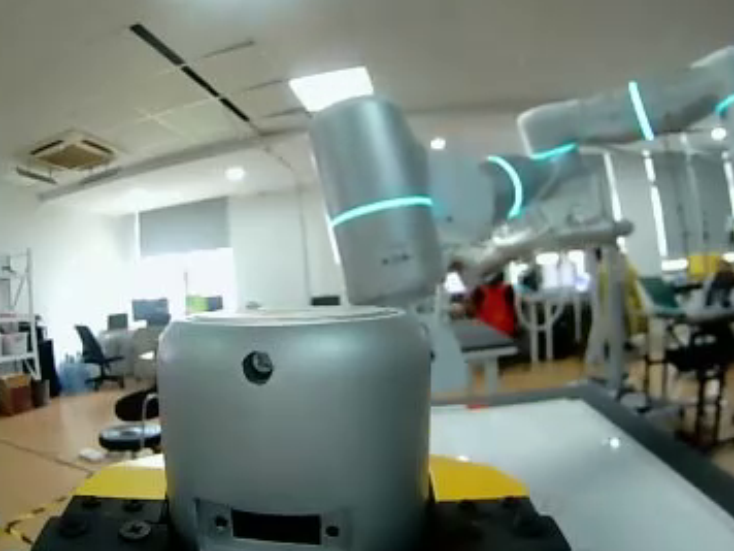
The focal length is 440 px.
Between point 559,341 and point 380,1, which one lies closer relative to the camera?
point 380,1

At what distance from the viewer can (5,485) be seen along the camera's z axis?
1.627 meters

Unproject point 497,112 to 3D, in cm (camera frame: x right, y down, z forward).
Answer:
(129.9, -155.2, 389.5)

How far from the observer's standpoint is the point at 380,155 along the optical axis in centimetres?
37.3

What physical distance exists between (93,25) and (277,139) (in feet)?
7.720

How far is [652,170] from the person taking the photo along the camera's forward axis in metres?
4.615

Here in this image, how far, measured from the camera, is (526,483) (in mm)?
433

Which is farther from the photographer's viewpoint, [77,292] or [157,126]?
[77,292]

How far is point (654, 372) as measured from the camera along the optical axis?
2.867 m

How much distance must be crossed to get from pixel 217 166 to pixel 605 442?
4628 mm

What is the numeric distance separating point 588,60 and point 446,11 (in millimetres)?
1456

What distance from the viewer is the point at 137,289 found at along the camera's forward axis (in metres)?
5.332

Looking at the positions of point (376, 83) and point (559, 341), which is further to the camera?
point (559, 341)

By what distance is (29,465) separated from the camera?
1.991 metres

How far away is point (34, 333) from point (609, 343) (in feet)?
17.343

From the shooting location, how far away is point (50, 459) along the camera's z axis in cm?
216.5

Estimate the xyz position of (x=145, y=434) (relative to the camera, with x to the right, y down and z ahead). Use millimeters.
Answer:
(-948, 706, 1644)
